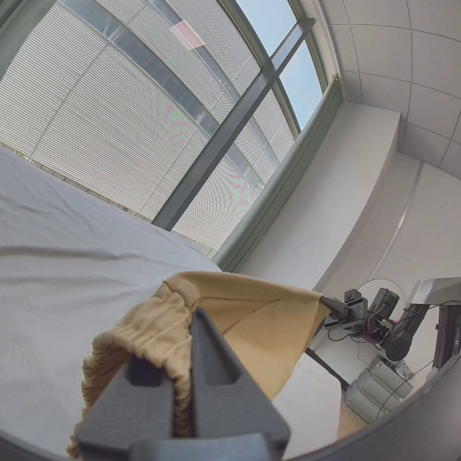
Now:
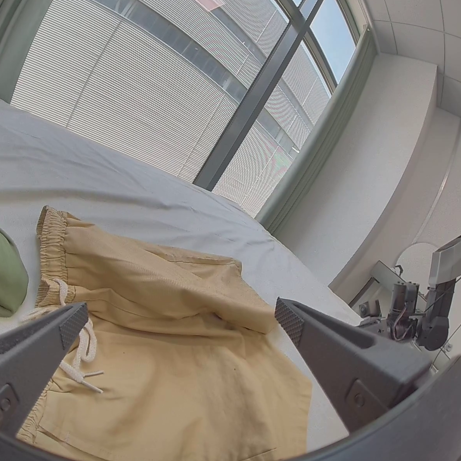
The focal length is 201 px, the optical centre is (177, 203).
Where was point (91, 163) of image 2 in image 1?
[47, 208]
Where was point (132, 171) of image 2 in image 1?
[88, 215]
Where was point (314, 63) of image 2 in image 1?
[281, 108]
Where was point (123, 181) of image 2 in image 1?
[77, 229]
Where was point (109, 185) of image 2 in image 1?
[61, 235]
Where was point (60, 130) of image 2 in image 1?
[22, 166]
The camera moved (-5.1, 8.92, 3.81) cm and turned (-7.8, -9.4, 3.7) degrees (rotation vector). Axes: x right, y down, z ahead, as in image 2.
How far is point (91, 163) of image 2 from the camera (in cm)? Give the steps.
Same point in image 1: (47, 208)
Lens distortion: too large to triangulate
Depth ≈ 63.8 cm
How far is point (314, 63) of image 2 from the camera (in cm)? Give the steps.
Same point in image 1: (281, 108)
Lens distortion: too large to triangulate
Depth ≈ 141.9 cm
